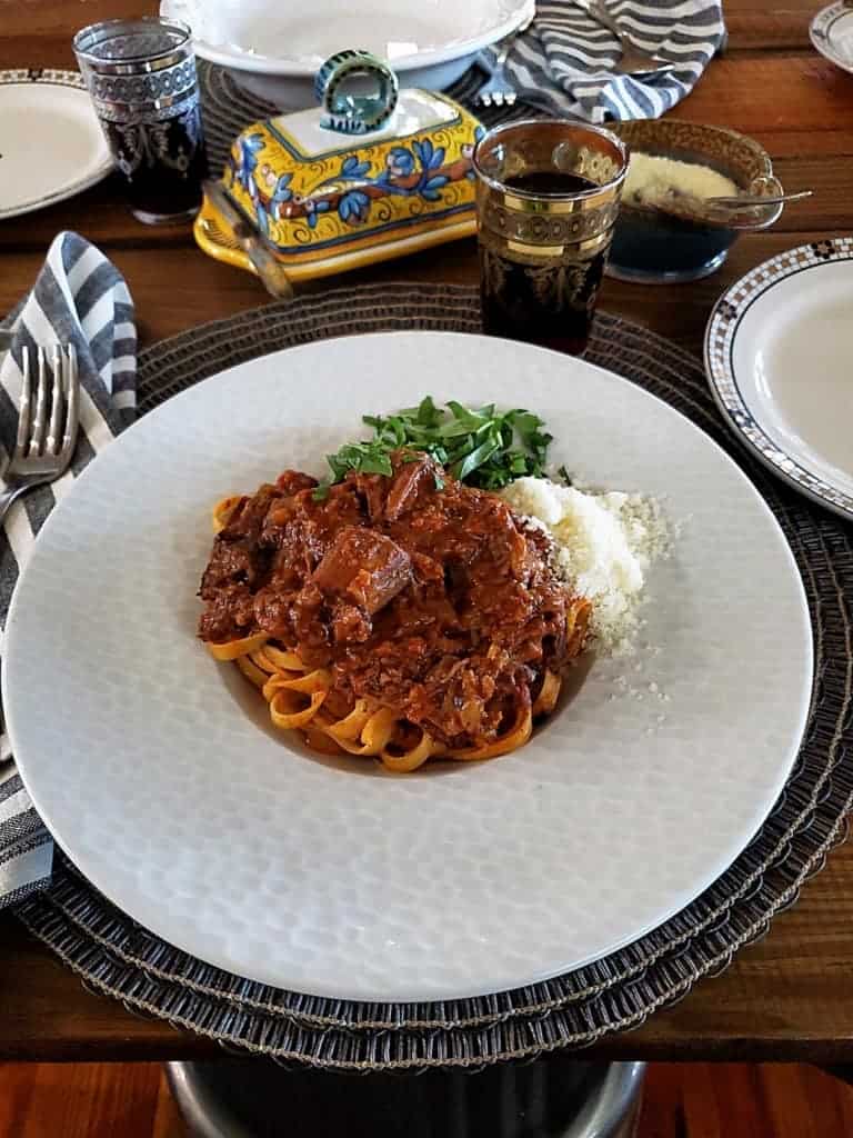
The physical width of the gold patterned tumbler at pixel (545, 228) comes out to six centimetres.
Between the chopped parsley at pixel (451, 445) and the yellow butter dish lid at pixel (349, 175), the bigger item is the yellow butter dish lid.
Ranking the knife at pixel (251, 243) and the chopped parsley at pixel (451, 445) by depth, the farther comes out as the knife.
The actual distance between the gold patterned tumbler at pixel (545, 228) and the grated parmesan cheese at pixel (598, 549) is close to seventeen centimetres.
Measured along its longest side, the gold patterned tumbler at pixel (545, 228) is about eleven centimetres.
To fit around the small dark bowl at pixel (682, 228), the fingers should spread nine centimetres.
